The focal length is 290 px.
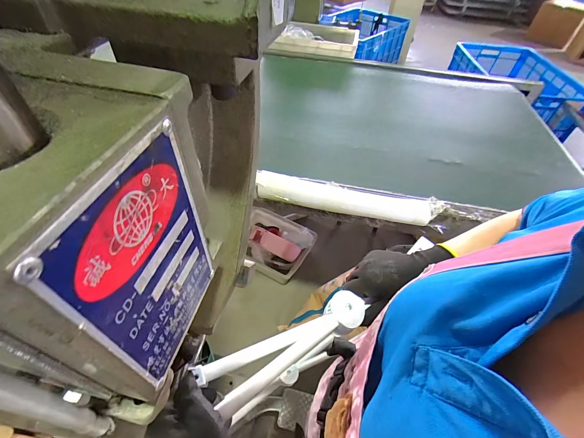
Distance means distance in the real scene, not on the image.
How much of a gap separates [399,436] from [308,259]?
1619mm

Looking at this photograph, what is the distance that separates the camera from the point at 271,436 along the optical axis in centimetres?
114.3

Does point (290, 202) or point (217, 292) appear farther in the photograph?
point (290, 202)

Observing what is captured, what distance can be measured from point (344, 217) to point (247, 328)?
2.950ft

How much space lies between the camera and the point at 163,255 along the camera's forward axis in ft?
0.40

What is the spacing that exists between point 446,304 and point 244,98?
204mm

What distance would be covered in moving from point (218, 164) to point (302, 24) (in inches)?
90.36

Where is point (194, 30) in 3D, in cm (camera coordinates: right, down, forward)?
(-4.4, -8.5, 12.8)

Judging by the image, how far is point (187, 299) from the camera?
6.08 inches

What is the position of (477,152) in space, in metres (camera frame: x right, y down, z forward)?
(0.677, -0.245, 1.046)

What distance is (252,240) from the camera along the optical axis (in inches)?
64.65

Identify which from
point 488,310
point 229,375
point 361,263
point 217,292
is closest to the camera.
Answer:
point 488,310

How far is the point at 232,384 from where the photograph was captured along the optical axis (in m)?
1.21

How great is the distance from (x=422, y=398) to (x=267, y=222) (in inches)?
70.14

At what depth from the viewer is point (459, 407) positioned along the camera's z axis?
0.541 feet

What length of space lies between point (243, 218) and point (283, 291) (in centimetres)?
146.3

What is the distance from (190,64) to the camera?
0.467 feet

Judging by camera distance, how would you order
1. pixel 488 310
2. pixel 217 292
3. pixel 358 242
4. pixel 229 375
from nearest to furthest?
pixel 488 310 < pixel 217 292 < pixel 229 375 < pixel 358 242

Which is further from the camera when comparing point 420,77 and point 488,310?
point 420,77

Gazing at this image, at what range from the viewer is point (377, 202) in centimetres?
81.5

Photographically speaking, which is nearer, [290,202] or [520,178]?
[290,202]

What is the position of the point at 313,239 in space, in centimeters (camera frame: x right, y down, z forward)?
(12.7, 12.2, 167.1)

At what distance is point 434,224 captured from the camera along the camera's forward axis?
0.81 m
